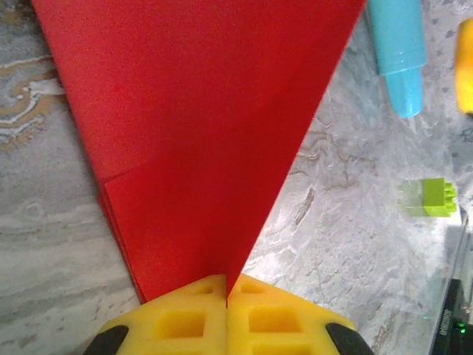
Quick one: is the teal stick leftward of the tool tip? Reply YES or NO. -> NO
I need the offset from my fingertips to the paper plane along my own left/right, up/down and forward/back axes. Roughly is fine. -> left 0.01 m; up 0.05 m; forward 0.01 m
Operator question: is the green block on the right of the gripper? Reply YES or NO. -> YES
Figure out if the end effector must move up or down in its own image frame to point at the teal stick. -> up
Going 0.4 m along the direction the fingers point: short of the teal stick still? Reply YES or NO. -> NO
